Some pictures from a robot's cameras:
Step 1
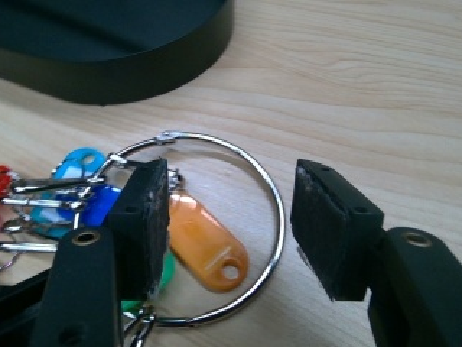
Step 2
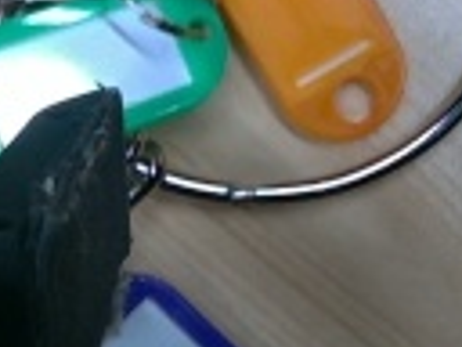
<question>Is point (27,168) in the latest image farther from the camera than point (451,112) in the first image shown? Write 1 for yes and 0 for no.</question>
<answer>0</answer>
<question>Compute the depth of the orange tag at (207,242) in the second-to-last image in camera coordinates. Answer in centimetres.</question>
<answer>12.7 cm.</answer>
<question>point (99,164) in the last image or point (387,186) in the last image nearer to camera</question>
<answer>Point (99,164) in the last image.</answer>
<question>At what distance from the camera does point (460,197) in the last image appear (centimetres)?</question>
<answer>12.8 cm.</answer>
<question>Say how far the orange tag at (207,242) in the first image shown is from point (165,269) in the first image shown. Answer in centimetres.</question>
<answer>2.0 cm.</answer>
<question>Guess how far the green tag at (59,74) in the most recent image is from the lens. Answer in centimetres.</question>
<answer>11.4 cm.</answer>
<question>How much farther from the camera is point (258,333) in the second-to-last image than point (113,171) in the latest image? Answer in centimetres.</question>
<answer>2.4 cm.</answer>
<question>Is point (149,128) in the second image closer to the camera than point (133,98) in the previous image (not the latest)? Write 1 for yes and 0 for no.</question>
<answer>1</answer>
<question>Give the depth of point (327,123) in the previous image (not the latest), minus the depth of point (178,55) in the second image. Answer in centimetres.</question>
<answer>5.1 cm.</answer>
